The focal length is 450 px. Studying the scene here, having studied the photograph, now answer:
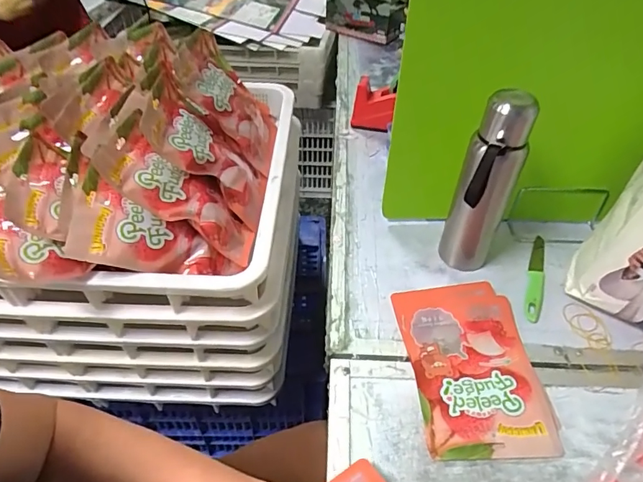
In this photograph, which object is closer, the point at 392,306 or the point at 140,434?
the point at 140,434

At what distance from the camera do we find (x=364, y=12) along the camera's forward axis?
123.1cm

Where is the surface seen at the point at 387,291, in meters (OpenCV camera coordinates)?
(0.101, 0.077, 0.686)

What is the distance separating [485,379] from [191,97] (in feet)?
1.846

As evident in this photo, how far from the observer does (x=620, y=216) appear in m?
0.622

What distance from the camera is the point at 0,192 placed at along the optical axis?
1.786 ft

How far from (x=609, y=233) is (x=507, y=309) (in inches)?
6.79

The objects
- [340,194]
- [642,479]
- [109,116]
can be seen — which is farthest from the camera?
[340,194]

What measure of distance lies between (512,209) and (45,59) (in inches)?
31.75

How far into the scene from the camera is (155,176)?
1.790 ft

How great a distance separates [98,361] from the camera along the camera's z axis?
2.183 ft

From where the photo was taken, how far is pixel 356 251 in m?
0.758

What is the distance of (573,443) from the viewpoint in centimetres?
53.6

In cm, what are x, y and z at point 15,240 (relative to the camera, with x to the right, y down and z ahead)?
(-33.8, 0.0, 50.2)

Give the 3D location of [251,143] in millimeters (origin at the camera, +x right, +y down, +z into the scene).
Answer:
(-111, -154, 720)

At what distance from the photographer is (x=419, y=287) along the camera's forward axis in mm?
685

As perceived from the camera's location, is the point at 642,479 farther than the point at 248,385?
No

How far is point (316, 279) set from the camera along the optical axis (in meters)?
1.016

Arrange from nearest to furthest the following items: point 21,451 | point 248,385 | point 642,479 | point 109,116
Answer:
point 21,451, point 642,479, point 109,116, point 248,385

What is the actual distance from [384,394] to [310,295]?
1.336ft

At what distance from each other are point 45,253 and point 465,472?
528mm

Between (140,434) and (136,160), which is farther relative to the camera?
(136,160)

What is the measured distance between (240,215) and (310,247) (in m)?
0.457
